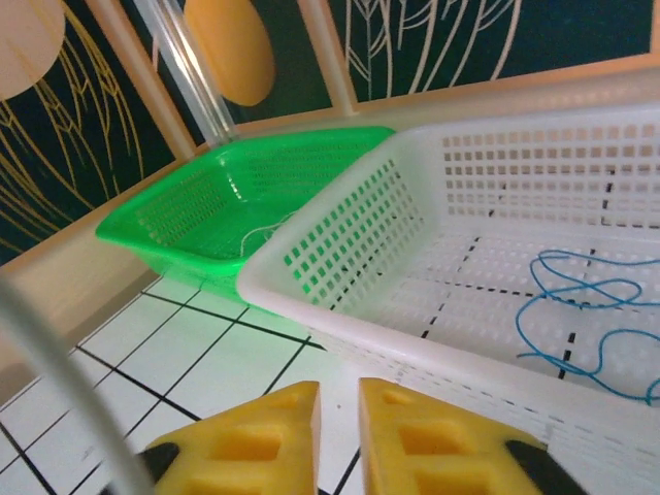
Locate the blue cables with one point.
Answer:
[578,284]

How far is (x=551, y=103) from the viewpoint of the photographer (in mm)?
408

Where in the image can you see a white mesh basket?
(350, 237)

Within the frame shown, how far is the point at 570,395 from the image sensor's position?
0.463 ft

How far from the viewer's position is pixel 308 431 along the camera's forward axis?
6.7 centimetres

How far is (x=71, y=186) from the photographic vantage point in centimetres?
55.2

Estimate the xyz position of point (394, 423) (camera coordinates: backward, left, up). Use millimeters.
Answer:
(-70, -11, -30)

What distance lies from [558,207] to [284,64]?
1.329ft

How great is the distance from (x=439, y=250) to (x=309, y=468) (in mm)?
357

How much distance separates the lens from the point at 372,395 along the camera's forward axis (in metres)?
0.081

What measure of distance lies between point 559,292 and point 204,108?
59.4 centimetres

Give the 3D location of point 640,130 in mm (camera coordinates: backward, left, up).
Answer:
(-292, -226, 88)

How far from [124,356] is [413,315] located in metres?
0.319

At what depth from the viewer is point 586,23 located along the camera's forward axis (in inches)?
14.10

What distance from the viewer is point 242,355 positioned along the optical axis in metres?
0.381

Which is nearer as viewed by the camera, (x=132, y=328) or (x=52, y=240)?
(x=132, y=328)

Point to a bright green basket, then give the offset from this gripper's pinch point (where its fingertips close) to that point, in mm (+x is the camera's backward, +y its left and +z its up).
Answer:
[206,222], offset (-555, 198, 81)

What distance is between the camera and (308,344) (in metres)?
0.362

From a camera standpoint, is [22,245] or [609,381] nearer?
[609,381]

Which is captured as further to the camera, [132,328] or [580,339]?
[132,328]
